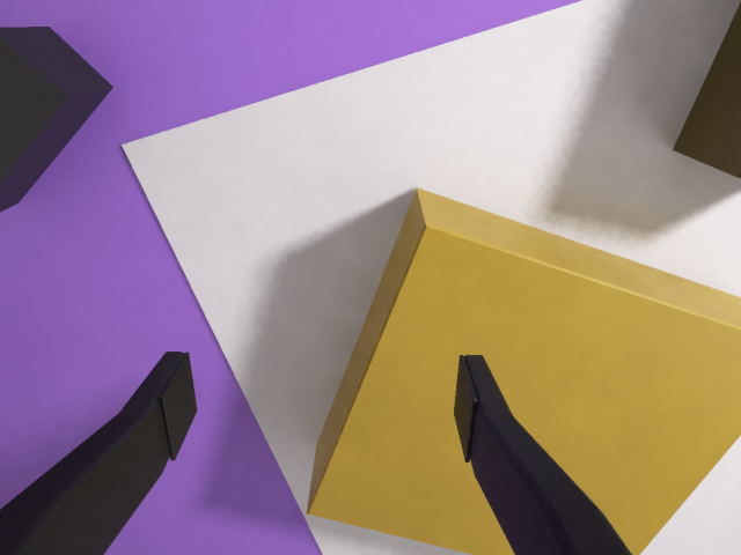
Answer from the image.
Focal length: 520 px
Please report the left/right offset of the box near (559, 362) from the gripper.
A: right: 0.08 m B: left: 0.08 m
A: right: 0.08 m

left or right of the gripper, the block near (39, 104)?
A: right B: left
B: left

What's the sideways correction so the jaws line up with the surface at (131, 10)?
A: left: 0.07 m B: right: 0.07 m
A: left: 0.07 m

